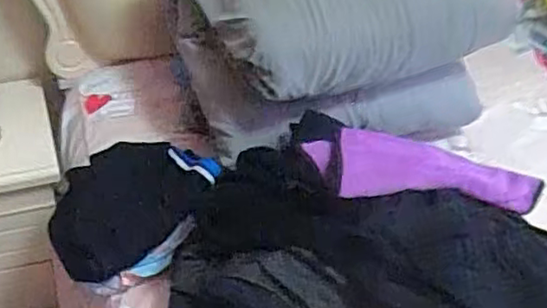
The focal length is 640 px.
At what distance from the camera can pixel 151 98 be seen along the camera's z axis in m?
1.315

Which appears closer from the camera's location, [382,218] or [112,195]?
[382,218]

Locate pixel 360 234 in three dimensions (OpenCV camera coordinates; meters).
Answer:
(0.106, 0.101, 0.816)

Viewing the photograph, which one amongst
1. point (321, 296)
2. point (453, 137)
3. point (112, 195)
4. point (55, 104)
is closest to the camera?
point (321, 296)

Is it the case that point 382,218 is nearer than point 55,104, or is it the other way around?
point 382,218

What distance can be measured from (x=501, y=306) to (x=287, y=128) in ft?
1.403

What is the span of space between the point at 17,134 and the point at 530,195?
1078 millimetres

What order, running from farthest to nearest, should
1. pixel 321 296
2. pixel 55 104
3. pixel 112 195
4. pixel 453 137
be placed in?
1. pixel 55 104
2. pixel 453 137
3. pixel 112 195
4. pixel 321 296

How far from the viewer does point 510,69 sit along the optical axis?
1464 mm

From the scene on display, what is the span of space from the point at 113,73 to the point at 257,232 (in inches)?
25.35

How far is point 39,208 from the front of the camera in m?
1.221

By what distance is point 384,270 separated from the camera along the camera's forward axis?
803 mm

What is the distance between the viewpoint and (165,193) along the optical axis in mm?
1071

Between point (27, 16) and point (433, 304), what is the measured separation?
1.052 meters

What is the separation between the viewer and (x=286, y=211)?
0.842m

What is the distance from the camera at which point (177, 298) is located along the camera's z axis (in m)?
0.864

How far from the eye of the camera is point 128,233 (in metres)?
1.055

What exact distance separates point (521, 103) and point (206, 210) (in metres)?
0.729

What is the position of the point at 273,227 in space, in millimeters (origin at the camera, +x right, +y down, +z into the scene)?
(-2, 97, 838)

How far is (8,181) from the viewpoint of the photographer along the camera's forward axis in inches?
45.94

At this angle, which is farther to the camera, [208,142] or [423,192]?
[208,142]

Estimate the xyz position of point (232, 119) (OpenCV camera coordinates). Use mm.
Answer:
(-71, -57, 1074)

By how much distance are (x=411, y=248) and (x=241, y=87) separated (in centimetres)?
37.5
